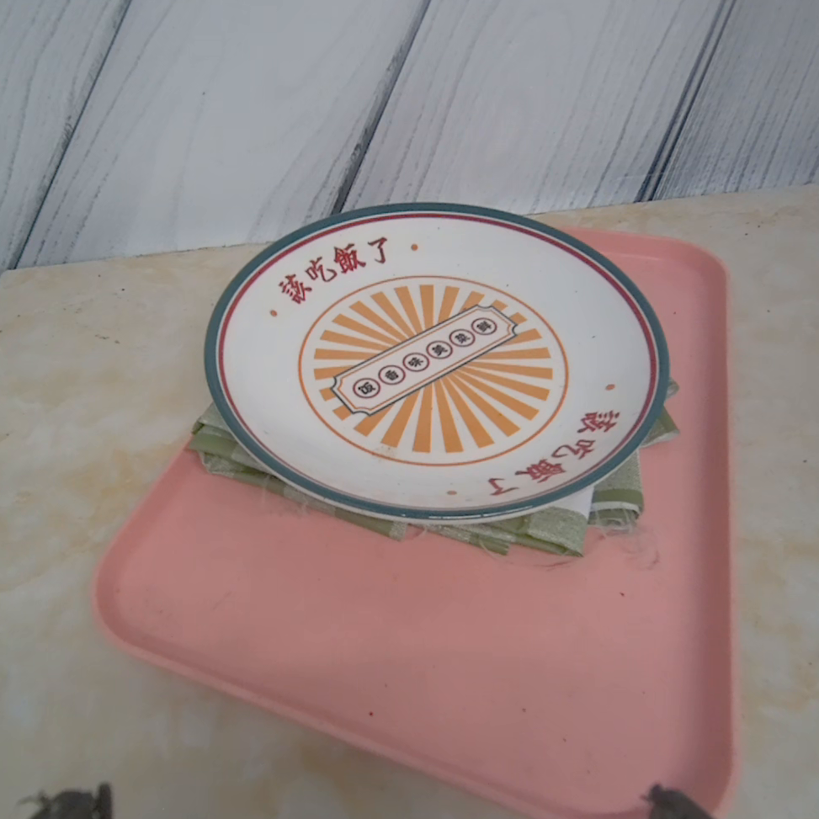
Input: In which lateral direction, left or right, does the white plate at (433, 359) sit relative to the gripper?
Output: right
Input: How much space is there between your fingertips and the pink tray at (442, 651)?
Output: 104 mm
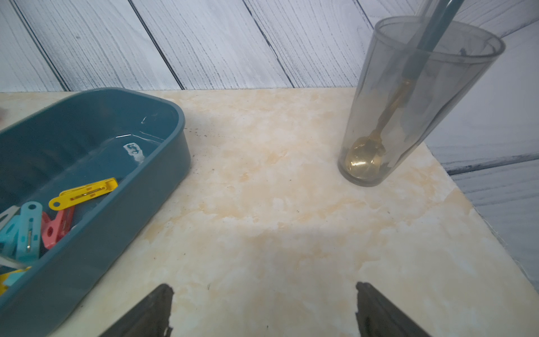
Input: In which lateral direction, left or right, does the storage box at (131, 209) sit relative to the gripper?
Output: left
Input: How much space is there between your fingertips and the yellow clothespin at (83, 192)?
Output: 237 mm
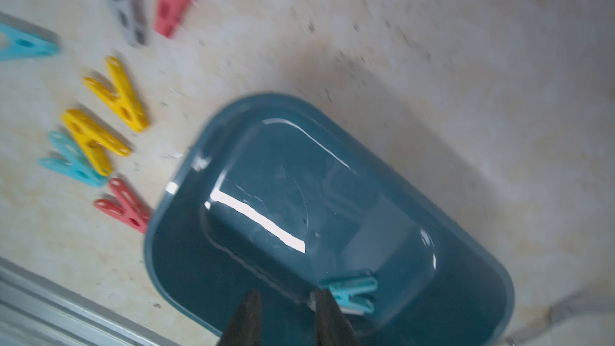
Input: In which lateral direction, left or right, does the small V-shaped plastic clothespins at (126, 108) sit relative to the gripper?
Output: left
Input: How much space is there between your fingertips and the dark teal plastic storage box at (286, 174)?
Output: 115 mm
